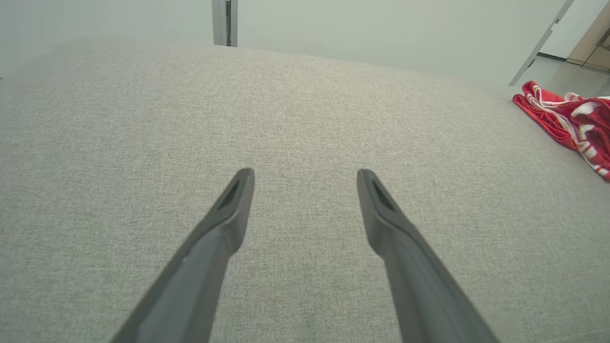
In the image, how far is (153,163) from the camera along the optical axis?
20.4 cm

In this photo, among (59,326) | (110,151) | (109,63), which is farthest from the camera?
(109,63)

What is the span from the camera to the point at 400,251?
0.237 ft

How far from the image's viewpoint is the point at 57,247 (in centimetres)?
15.6

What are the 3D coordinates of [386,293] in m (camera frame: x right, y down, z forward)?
(0.057, 0.086, 0.182)

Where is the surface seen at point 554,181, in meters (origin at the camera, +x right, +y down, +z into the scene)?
(0.281, 0.011, 0.286)

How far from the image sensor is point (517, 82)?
34.04 inches

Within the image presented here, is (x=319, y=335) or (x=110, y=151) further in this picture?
(x=110, y=151)

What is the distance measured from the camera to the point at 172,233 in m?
0.174

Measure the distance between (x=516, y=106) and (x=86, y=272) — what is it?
0.589 meters

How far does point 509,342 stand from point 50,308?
1.015ft

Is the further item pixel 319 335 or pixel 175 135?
pixel 175 135

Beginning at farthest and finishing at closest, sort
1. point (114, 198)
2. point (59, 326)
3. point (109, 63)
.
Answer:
1. point (109, 63)
2. point (114, 198)
3. point (59, 326)

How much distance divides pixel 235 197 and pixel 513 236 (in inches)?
10.05

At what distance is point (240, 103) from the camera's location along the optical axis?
274 mm

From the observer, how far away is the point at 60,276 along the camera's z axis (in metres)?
0.148

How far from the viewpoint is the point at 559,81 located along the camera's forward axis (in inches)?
84.53

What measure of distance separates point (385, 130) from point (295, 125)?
0.330ft

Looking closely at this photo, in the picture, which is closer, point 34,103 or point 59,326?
point 59,326

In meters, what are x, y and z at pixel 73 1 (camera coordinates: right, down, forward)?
(-0.564, -0.413, 0.561)

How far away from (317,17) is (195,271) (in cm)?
73.7

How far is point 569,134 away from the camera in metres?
0.344

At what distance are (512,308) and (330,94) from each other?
26.8cm
